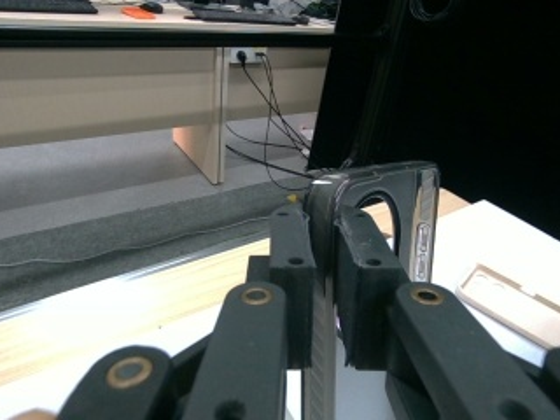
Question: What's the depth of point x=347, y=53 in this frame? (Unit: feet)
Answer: about 4.6 ft

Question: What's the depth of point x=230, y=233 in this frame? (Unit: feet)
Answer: about 5.3 ft

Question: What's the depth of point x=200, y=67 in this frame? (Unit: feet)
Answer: about 5.1 ft

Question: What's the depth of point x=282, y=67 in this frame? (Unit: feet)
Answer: about 5.6 ft

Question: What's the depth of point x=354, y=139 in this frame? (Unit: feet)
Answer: about 5.4 ft

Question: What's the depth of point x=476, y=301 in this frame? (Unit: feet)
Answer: about 1.5 ft

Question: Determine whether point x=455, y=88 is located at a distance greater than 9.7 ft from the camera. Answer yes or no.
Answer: no

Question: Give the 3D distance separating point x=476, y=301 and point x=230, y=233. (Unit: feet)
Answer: about 4.1 ft

